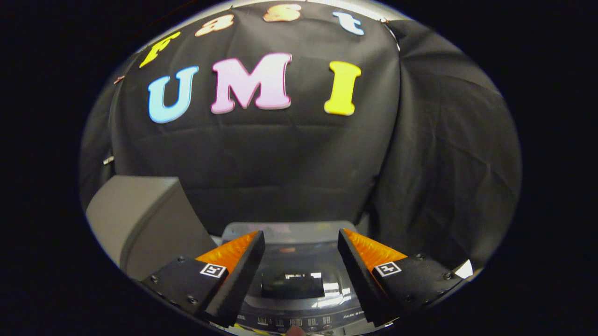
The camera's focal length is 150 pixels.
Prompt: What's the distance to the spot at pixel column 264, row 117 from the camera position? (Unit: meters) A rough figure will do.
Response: 0.50 m

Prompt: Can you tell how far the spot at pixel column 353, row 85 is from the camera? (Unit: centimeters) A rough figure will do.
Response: 49 cm

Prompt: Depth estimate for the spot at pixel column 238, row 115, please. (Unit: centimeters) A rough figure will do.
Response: 47 cm

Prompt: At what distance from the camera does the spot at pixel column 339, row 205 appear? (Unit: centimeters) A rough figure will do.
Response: 82 cm

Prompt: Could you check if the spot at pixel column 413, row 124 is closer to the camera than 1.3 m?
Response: Yes

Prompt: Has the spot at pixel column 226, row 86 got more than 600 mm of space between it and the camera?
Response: No

